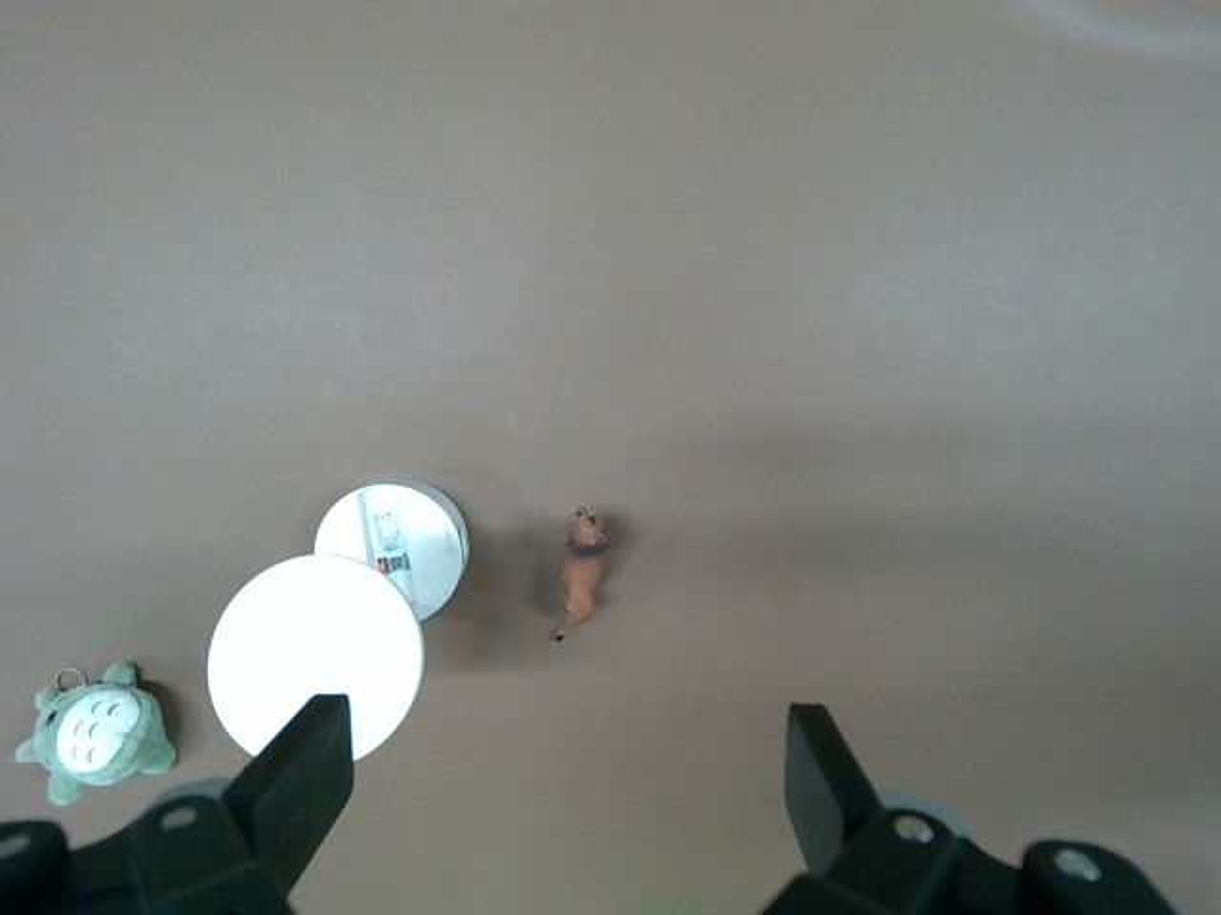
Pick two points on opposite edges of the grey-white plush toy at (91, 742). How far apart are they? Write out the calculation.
True span ≈ 8.8 cm
Edge pixels: (72, 686), (107, 787)
Apparent span = √((107 − 72)² + (787 − 686)²) = 107 px
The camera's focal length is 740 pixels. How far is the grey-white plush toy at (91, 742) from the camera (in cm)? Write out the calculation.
Depth = focal length × true span ÷ apparent span = 740 × 8.8 ÷ 107 = 60.9 cm
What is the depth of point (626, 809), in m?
0.67
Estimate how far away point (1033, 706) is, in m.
0.67
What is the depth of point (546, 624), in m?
0.64
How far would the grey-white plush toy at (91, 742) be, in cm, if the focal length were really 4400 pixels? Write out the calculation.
Depth = focal length × true span ÷ apparent span = 4400 × 8.8 ÷ 107 = 361.9 cm
